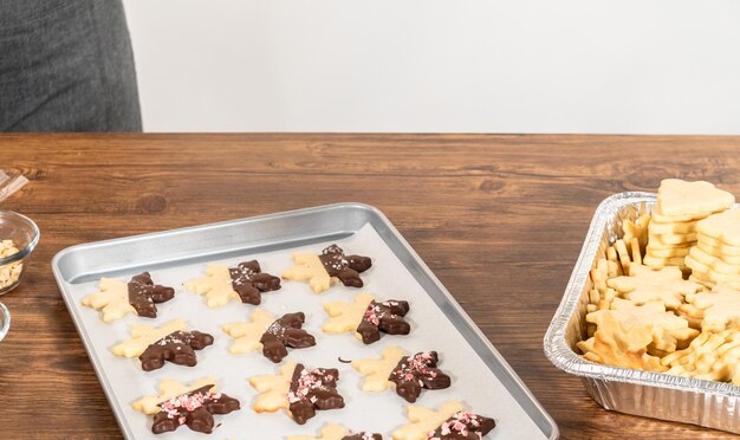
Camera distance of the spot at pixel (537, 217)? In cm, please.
Approximately 162 cm
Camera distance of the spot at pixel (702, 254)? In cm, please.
Approximately 137 cm
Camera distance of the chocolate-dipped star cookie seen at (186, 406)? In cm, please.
Approximately 130 cm
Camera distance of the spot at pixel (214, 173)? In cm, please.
Approximately 171 cm
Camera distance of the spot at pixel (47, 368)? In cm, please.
Approximately 138 cm
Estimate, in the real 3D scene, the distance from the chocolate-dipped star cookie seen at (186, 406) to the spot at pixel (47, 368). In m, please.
Approximately 0.14 m
